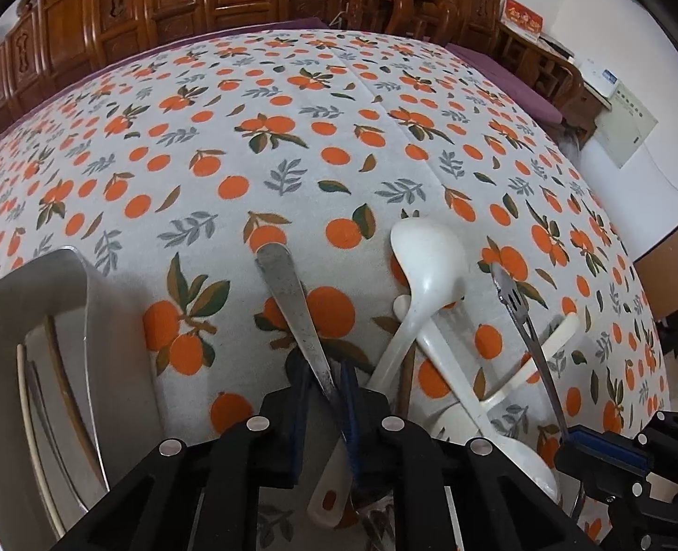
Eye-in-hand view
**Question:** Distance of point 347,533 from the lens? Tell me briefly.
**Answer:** 3.6 in from the camera.

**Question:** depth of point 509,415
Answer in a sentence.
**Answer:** It's 5.0 in away.

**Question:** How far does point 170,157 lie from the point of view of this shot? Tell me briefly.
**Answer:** Roughly 7.1 in from the viewpoint.

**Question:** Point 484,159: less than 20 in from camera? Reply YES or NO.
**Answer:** YES

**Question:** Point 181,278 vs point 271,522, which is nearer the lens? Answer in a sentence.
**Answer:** Point 271,522 sits closer.

